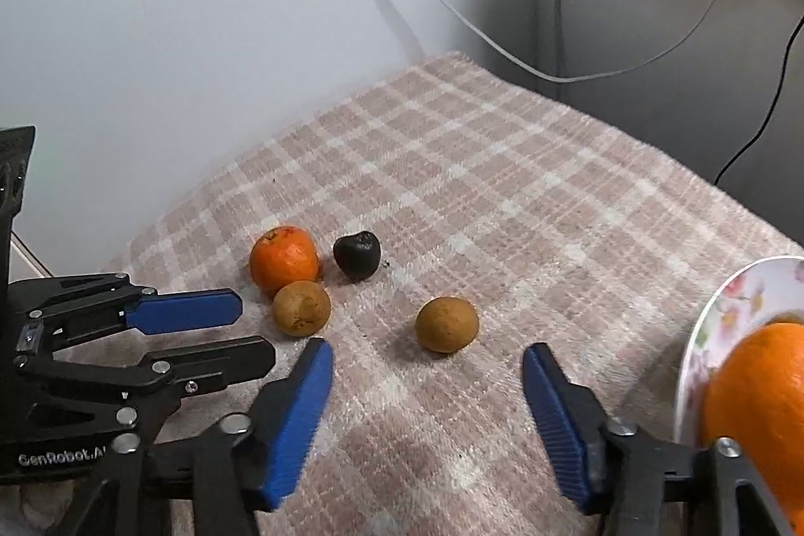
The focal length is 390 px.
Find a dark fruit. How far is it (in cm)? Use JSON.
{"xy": [357, 255], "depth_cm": 20.1}
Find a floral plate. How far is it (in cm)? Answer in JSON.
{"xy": [732, 304], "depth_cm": 13.2}
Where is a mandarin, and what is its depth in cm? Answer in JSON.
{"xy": [283, 257], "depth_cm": 19.1}
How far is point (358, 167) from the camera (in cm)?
27.4
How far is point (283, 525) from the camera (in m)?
0.125
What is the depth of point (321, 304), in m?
0.181
